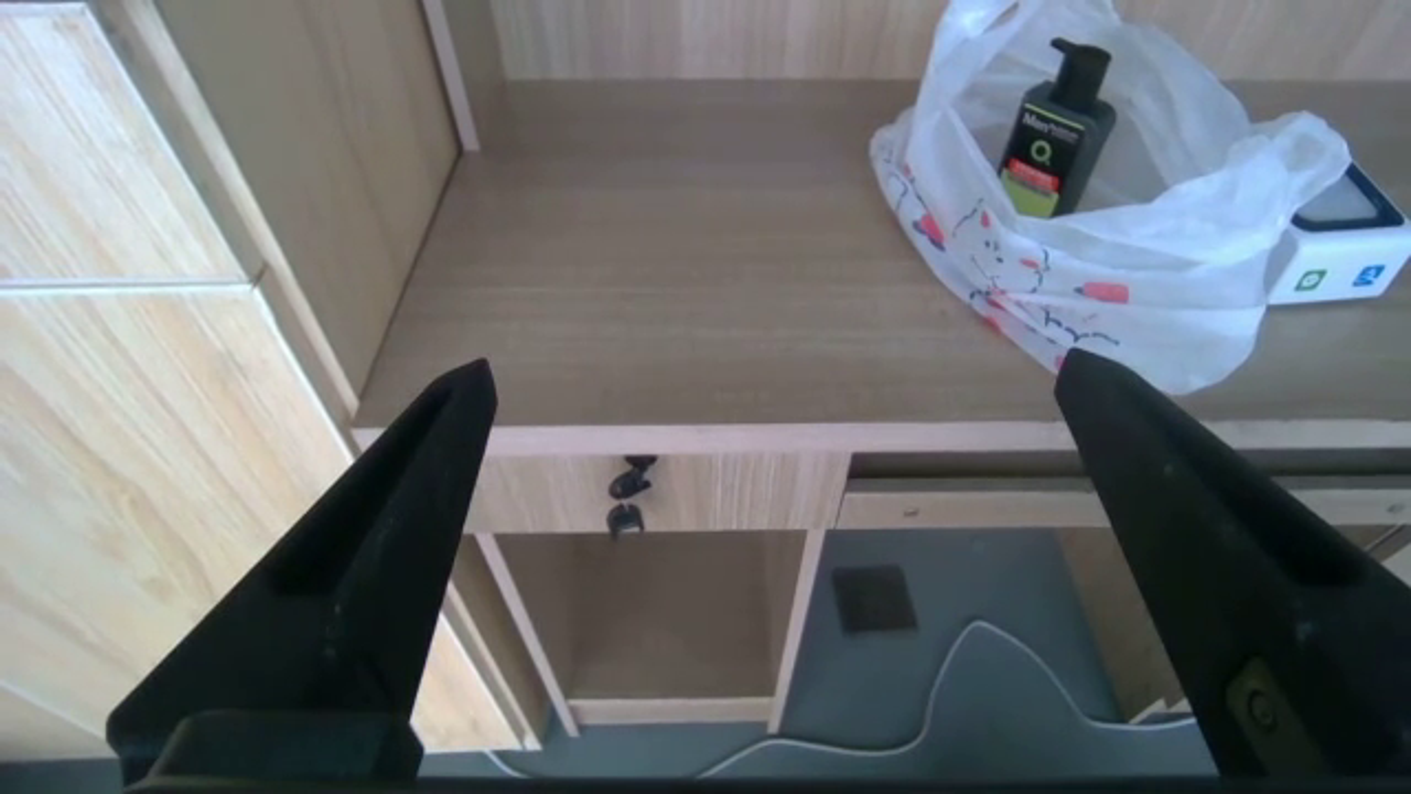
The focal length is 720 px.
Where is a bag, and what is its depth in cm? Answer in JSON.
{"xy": [1147, 243], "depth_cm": 39.1}
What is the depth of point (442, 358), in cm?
48.3
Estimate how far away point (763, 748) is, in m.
1.011
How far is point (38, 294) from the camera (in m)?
0.359
